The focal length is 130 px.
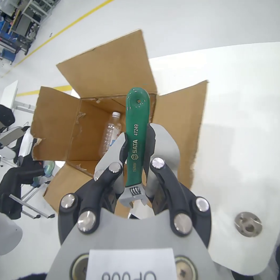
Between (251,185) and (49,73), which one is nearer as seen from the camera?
(251,185)

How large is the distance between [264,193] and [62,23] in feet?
13.465

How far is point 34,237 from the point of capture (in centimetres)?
200.0

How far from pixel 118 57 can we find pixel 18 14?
575.1 cm

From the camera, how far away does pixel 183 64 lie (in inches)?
16.52

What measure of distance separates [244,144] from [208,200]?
175 mm

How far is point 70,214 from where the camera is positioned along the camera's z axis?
0.212ft

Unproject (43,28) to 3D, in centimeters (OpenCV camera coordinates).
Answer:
(-281.1, -323.3, 327.1)

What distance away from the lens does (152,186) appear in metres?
0.088

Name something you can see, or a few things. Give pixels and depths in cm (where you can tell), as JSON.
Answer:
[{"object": "open cardboard box", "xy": [52, 125], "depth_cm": 39.0}, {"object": "clear plastic bottle", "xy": [109, 135]}, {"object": "round metal flange", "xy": [248, 224], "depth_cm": 27.4}, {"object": "green-handled adjustable wrench", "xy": [136, 132], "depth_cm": 12.1}]

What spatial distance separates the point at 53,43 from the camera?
2.664 metres

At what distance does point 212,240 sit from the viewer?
12.64 inches

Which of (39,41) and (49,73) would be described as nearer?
(49,73)

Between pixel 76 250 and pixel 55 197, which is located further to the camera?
pixel 55 197

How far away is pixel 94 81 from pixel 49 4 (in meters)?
5.273

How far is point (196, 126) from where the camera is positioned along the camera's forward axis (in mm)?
180

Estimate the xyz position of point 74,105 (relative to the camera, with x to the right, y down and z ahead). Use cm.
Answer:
(-22.8, -11.7, 43.0)

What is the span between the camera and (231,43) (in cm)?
87.2
